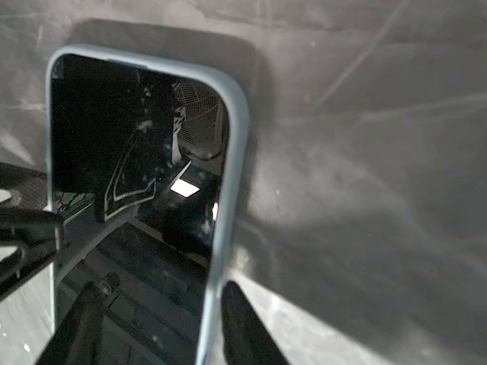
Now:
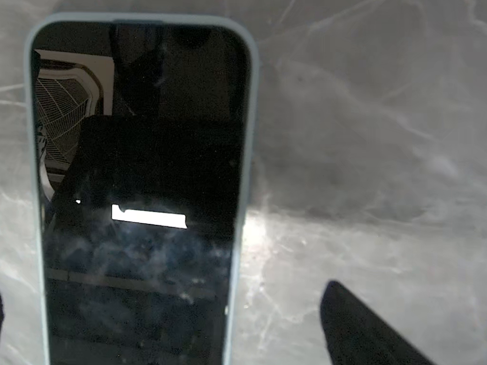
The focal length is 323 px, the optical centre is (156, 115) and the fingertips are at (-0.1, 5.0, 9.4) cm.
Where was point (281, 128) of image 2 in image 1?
[307, 228]
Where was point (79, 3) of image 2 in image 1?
[116, 44]
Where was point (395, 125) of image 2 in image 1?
[485, 285]
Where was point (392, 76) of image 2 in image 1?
out of view
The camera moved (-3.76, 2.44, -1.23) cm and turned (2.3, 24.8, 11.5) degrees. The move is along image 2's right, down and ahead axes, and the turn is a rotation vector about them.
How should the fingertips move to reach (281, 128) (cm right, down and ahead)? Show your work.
In image 1: (307, 228)
Lens distortion: small
Corrected for the turn = (307, 228) rotated by (-2.3, -24.8, -11.5) degrees = (177, 214)
Disparity in x = 177 - 281 = -104 px
Pixels from centre = 177 - 156 = 21 px
Depth = (focal length × move right - pixels from centre × move ahead) / disparity = (323 × (-3.76) - 21 × (-1.23)) / (-104) = (-1214.48 - (-25.83)) / (-104) = -1188.65 / (-104) = 11.4 cm
Right of the camera = (x - centre x) × depth / focal length = (281 - 156) × 11.4 / 323 = 4.4 cm
Down from the camera = (y - centre y) × depth / focal length = (128 - 115) × 11.4 / 323 = 0.5 cm
Offset = (right, down, depth) - fingertips = (4.4, 0.5, 11.4) - (-0.1, 5.0, 9.4) = (4.5, -4.5, 2.0) cm
Between the fingers? no
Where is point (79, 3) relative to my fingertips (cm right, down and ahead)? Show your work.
In image 1: (116, 44)
Lens distortion: small
Corrected for the turn = (116, 44) rotated by (-2.3, -24.8, -11.5) degrees = (-58, 73)
Disparity in x = -58 - 79 = -137 px
Pixels from centre = -58 - 156 = -214 px
Depth = (focal length × move right - pixels from centre × move ahead) / disparity = (323 × (-3.76) - (-214) × (-1.23)) / (-137) = (-1214.48 - 263.22) / (-137) = -1477.7 / (-137) = 10.8 cm
Right of the camera ≈ -2.6 cm
Down from the camera ≈ -3.5 cm
Offset = (right, down, depth) - fingertips = (-2.6, -3.5, 10.8) - (-0.1, 5.0, 9.4) = (-2.5, -8.5, 1.4) cm
Between the fingers? no
